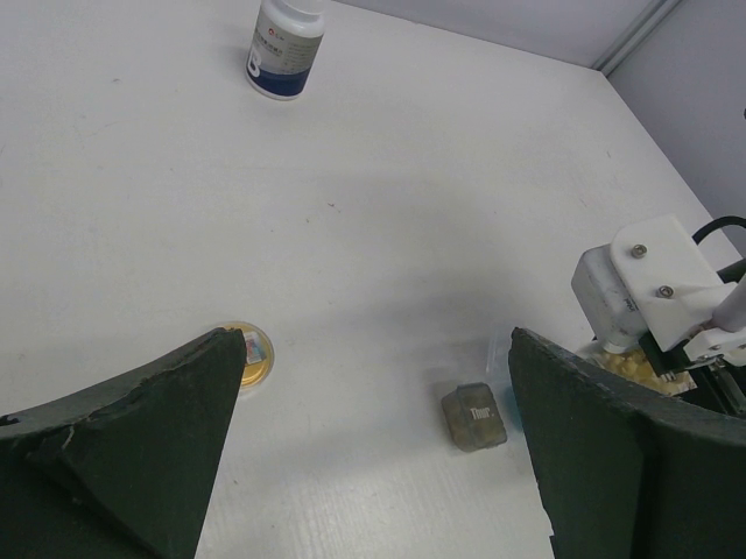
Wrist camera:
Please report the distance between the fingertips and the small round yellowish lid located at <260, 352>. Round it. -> about 12 cm
